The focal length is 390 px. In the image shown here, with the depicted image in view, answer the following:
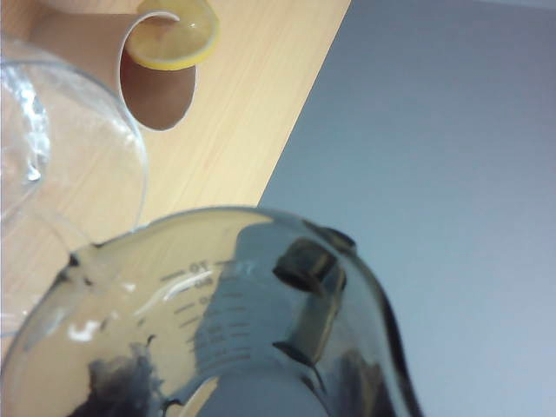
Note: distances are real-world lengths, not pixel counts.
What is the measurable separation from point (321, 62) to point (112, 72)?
0.588 meters

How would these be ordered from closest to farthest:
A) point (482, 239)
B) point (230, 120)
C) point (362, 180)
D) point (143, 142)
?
point (143, 142) → point (230, 120) → point (482, 239) → point (362, 180)

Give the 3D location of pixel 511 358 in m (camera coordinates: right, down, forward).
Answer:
(0.304, 0.201, 0.528)

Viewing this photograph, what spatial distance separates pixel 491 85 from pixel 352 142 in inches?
9.66

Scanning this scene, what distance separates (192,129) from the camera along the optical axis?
45.9 cm

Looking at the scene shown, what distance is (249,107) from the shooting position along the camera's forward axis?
0.559m

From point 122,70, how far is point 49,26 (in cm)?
5.4

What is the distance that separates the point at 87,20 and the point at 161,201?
227mm

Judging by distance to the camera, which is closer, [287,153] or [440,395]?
[440,395]

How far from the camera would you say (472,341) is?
544 millimetres

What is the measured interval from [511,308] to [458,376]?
0.388 feet

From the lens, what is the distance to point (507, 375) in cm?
52.3

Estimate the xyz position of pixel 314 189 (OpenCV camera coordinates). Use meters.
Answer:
(0.055, -0.030, 0.673)

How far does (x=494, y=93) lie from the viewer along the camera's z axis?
2.149 feet

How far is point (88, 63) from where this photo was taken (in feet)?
0.787

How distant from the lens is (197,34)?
10.27 inches

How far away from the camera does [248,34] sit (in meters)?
0.505

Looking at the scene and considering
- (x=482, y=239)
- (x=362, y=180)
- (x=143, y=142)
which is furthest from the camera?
(x=362, y=180)

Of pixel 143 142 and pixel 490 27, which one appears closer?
pixel 143 142

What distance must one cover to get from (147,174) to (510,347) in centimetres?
51.2

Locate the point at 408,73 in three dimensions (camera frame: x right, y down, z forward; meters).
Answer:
(0.224, -0.238, 0.705)

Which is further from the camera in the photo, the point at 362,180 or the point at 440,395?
the point at 362,180

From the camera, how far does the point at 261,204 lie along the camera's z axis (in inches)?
26.96
